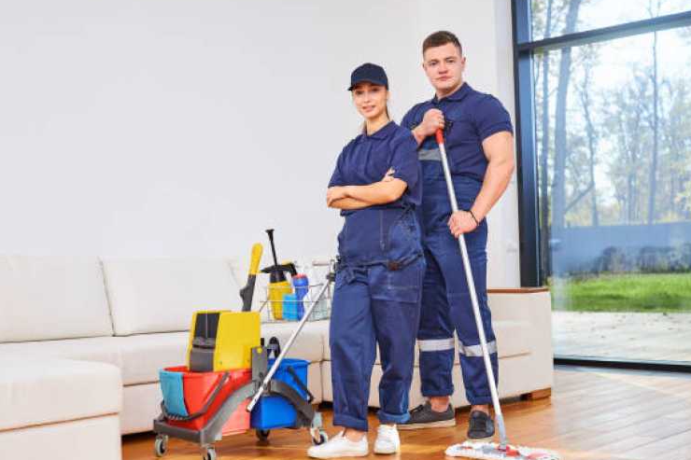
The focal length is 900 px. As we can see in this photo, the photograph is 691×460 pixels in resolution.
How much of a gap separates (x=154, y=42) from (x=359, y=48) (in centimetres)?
155

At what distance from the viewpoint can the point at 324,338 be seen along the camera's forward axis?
4.06 m

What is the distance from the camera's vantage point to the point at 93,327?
382 centimetres

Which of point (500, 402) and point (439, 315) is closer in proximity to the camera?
point (439, 315)

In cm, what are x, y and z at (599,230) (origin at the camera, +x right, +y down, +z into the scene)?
(160, 0, 569)

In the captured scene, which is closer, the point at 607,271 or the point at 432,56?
the point at 432,56

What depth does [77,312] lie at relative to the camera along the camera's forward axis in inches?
149

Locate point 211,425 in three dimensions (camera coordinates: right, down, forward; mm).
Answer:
(-431, 627, 2881)

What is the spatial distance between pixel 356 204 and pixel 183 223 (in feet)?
6.34

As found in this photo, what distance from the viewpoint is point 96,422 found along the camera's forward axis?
8.69ft

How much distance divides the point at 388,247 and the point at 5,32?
223 centimetres

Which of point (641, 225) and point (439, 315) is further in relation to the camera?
point (641, 225)

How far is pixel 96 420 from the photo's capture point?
2.65 metres

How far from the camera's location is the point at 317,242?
5351 mm

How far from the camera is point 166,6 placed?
4.69 metres

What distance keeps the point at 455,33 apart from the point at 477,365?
129 inches

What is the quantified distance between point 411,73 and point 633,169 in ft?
5.20

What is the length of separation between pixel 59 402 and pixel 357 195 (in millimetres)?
1111

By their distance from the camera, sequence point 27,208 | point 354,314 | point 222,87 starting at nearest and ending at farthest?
1. point 354,314
2. point 27,208
3. point 222,87

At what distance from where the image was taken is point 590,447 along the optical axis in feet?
9.99

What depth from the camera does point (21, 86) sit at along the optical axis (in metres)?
4.10

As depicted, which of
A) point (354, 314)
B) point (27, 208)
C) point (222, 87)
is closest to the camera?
point (354, 314)

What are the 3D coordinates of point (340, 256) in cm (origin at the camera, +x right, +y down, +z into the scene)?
(-2, 9, 304)
